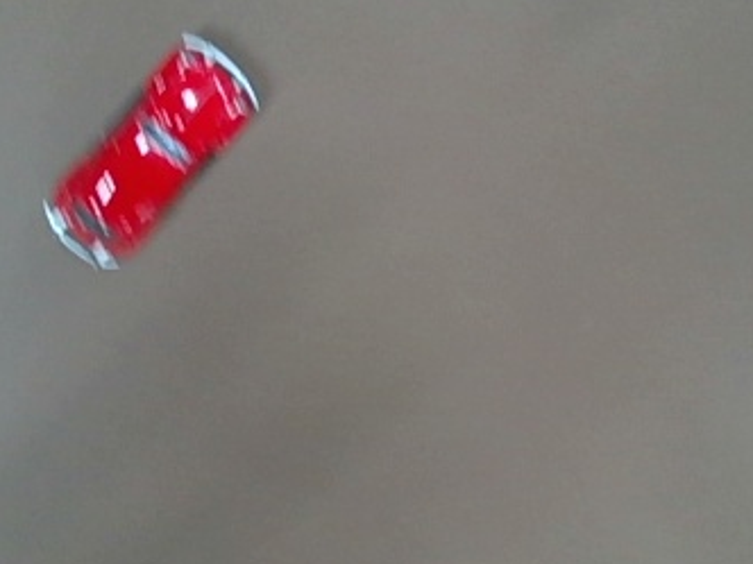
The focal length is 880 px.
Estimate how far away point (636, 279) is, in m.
0.469
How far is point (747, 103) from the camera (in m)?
0.438
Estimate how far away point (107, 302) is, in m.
0.447
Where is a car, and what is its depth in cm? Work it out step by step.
Pixel: (114, 198)
Opposite edges: (72, 250), (231, 60)
Apparent size = √((231 − 72)² + (250 − 60)²) = 248 px
True size ≈ 12.2 cm
Distance = focal length × true size / apparent size = 880 × 12.2 / 248 = 43.3 cm
